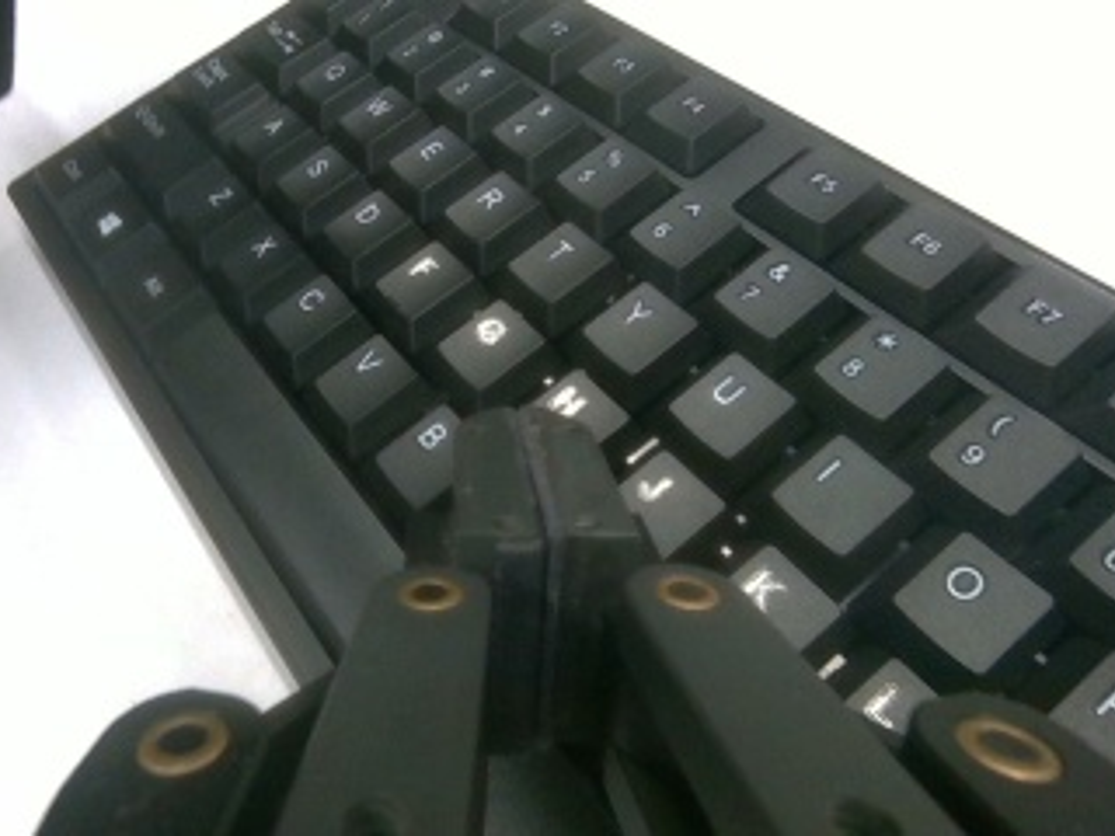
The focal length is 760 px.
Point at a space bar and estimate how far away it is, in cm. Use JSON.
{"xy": [311, 524], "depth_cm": 11.6}
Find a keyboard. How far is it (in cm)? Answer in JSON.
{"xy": [440, 210], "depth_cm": 14.4}
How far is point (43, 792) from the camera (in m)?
0.121
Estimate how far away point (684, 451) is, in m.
0.111
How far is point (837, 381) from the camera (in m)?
0.108
